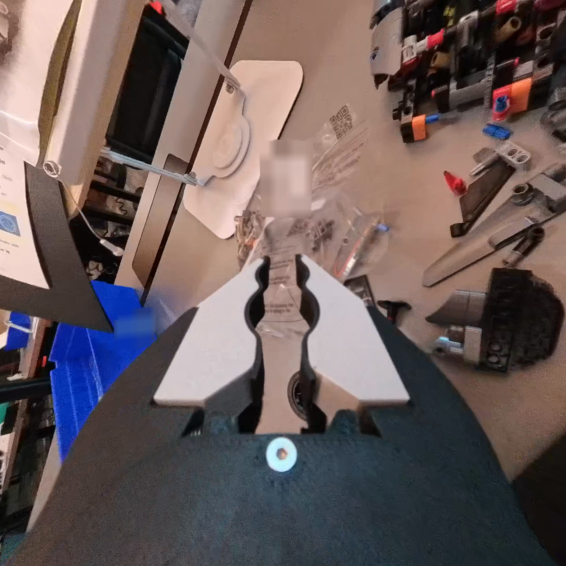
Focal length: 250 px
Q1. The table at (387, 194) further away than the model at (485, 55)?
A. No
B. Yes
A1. B

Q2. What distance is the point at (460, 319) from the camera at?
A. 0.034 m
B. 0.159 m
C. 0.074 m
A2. B

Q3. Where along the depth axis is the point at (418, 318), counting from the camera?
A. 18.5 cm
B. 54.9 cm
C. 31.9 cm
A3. A

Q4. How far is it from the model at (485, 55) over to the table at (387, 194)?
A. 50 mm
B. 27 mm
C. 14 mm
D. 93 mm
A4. D

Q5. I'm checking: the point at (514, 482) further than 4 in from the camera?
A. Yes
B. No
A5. A

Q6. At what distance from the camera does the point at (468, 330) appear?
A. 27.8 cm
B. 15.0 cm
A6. B

